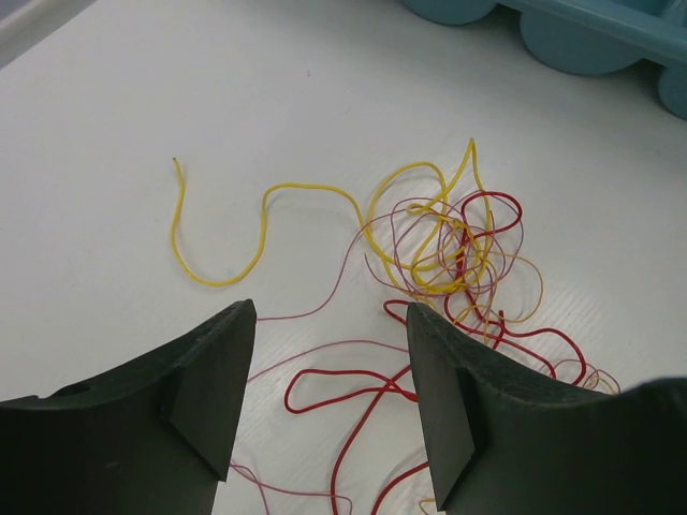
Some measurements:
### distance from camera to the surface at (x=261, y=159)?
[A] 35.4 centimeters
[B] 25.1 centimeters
A

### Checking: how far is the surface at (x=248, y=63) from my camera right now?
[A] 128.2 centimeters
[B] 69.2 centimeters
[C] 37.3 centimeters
C

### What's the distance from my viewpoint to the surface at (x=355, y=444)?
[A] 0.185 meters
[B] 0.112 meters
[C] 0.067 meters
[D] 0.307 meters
D

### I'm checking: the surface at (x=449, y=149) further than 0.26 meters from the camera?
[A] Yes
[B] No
A

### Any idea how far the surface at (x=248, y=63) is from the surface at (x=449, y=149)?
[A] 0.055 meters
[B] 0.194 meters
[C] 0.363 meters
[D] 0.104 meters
B

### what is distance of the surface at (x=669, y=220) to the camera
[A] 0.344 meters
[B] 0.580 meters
A

